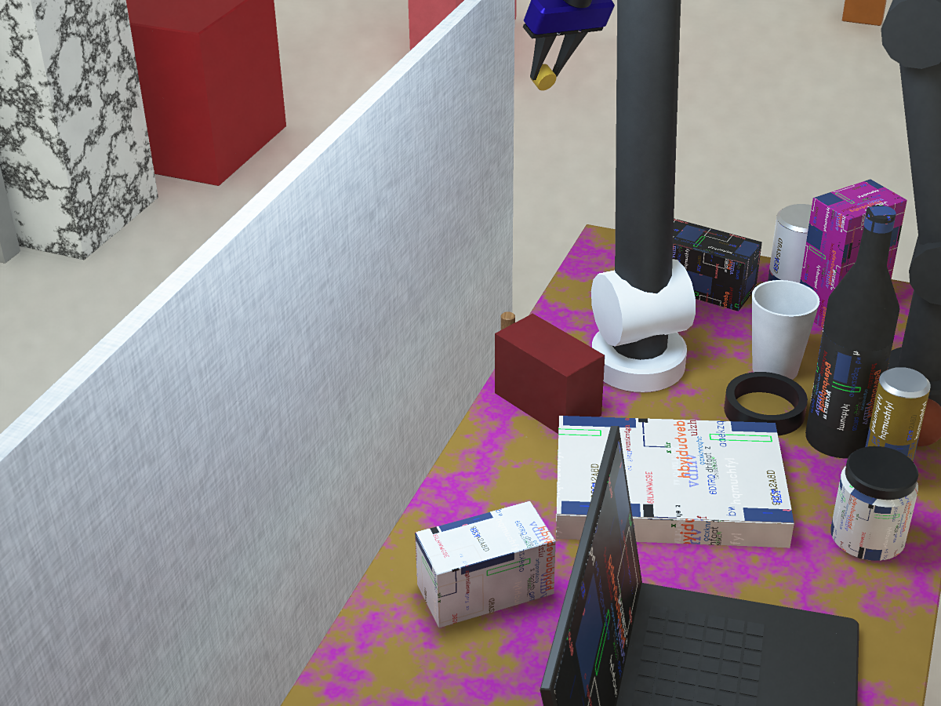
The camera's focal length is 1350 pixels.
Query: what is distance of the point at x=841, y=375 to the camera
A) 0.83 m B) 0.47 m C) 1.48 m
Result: C
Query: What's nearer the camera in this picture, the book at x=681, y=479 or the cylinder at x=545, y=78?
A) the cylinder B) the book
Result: B
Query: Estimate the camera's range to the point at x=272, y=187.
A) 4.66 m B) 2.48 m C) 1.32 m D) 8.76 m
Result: C
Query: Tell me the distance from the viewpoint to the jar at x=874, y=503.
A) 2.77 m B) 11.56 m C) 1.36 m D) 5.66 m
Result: C
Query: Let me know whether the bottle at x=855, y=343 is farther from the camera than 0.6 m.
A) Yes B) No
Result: A
